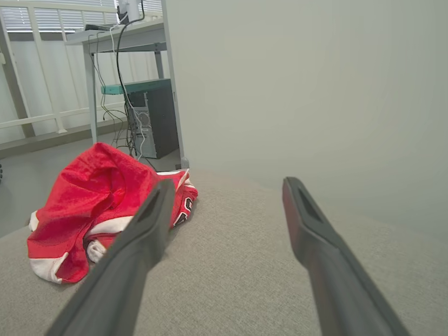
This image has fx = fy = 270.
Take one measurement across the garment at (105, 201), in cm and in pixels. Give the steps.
Physical span ≈ 18.1 cm
Edge pixels: (27, 246), (156, 172)
Apparent span = √((156 - 27)² + (246 - 172)²) = 149 px
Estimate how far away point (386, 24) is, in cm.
52.3
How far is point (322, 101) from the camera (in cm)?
65.2
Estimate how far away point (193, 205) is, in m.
0.442
